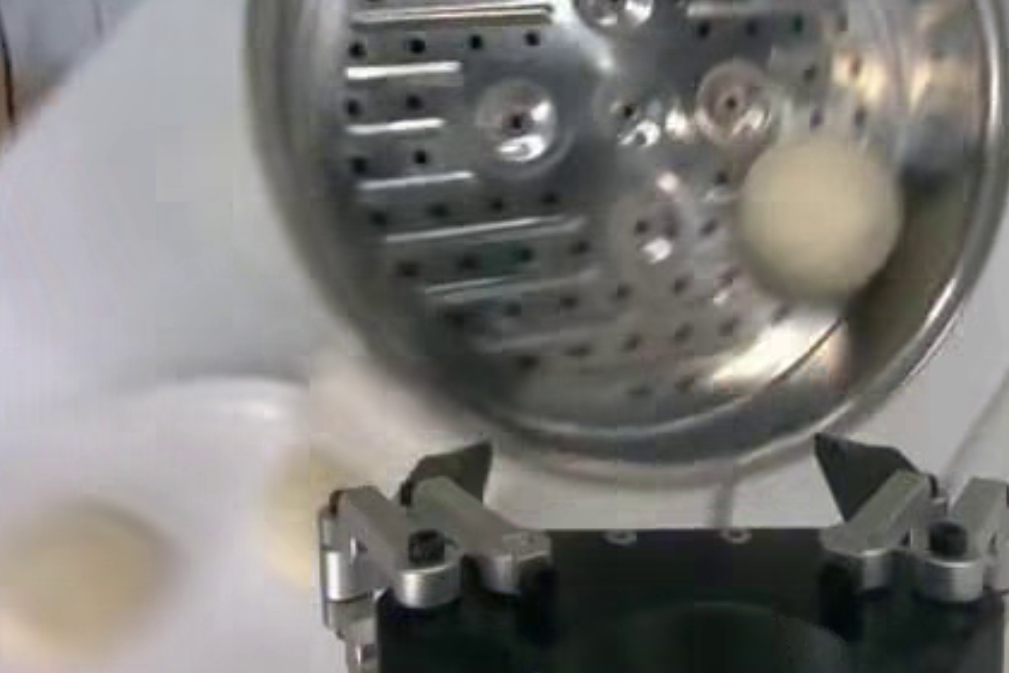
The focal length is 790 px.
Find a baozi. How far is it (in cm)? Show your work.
Pixel: (815, 212)
Edges: (761, 156), (878, 273)
Size in the image = √((878 − 761)² + (273 − 156)²) = 165 px
Actual size ≈ 7.3 cm
Distance = focal length × actual size / size in the image = 790 × 7.3 / 165 = 35.0 cm
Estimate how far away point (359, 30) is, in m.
0.325
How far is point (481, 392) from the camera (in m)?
0.344
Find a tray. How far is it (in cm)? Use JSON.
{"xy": [572, 106], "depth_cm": 35.2}
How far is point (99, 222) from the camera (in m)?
0.431
